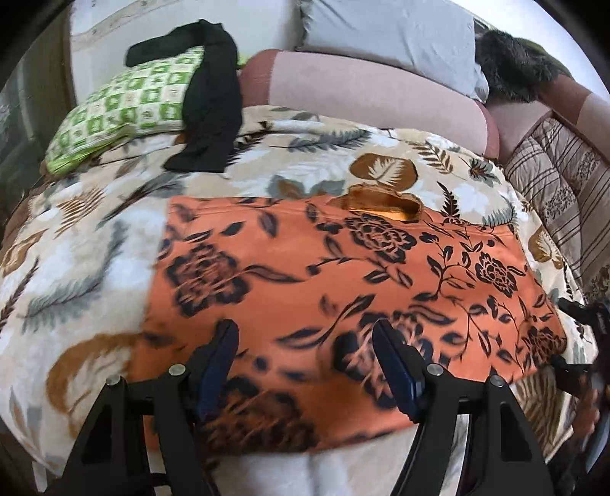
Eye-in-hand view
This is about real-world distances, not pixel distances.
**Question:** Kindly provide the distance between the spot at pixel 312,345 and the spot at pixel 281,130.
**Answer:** 41.8 cm

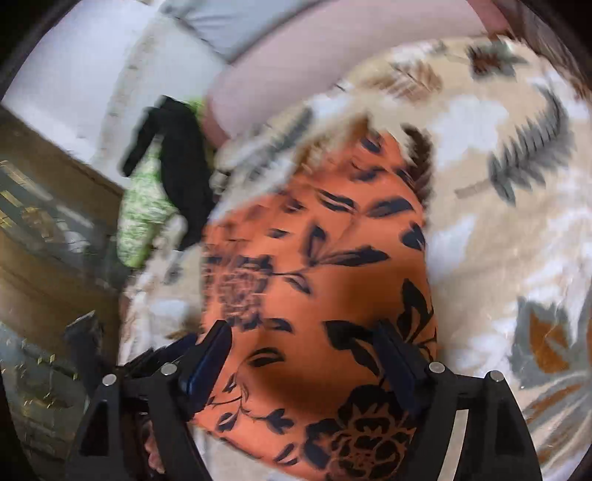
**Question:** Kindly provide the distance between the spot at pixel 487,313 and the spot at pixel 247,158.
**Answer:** 44.9 cm

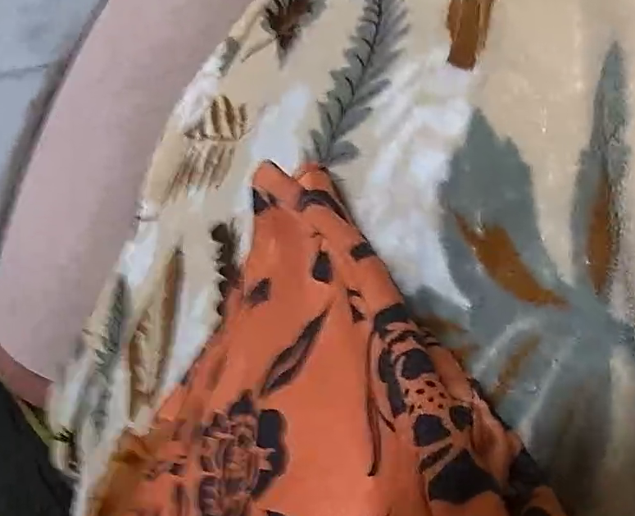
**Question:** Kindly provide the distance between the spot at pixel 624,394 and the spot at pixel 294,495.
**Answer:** 10.5 cm

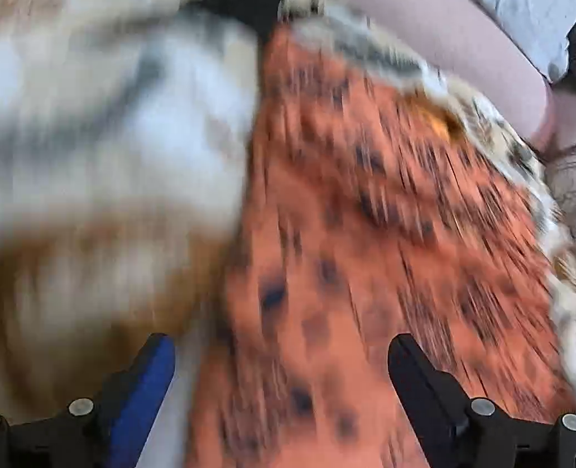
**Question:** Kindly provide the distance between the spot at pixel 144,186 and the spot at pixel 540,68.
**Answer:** 94.4 cm

